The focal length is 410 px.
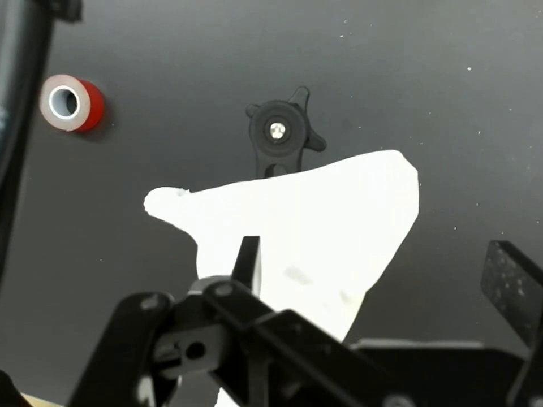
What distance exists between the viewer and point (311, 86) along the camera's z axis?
0.398 meters

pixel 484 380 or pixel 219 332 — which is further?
pixel 219 332

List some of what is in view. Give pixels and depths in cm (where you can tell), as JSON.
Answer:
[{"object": "stand", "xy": [264, 136], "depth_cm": 41.3}, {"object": "cloth", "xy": [318, 215]}]

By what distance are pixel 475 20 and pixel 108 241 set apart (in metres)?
0.426

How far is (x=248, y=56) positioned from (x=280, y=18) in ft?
0.150

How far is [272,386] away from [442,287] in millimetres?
364

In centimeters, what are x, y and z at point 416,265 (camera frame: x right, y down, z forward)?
(14.8, 6.3, 41.6)

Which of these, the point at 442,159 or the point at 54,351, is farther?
the point at 54,351

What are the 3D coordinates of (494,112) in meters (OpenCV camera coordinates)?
(0.210, -0.086, 0.379)

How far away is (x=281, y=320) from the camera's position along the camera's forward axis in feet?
0.309

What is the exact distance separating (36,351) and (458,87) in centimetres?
54.1

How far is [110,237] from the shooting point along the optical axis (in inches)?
18.00

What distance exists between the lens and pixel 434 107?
38.6cm

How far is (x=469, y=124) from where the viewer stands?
38.4 cm

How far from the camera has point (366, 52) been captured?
38.6 cm

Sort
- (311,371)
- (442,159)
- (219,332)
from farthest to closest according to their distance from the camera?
(442,159), (219,332), (311,371)

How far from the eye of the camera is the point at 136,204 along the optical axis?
0.446 metres

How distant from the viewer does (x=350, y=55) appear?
388mm
